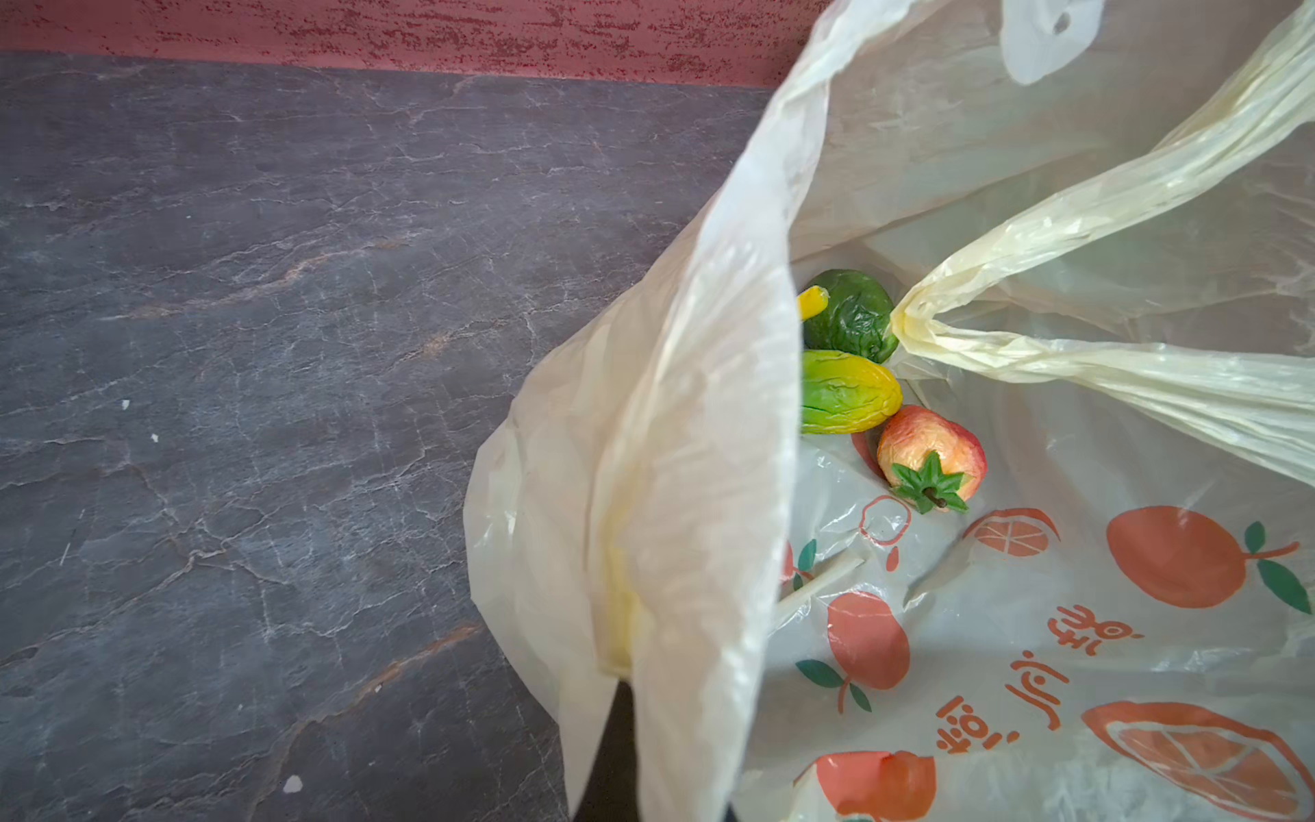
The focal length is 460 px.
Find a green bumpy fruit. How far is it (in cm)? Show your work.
Pixel: (851, 389)
Opposite edges: (851, 433), (852, 355)
Apparent size = sqrt((852 - 851)**2 + (433 - 355)**2) = 78 px
Actual size ~ 4.4 cm
Depth = focal length * actual size / apparent size = 460 * 4.4 / 78 = 25.9 cm
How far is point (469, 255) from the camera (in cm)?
34.9
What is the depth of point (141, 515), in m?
0.222
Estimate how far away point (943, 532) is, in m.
0.271
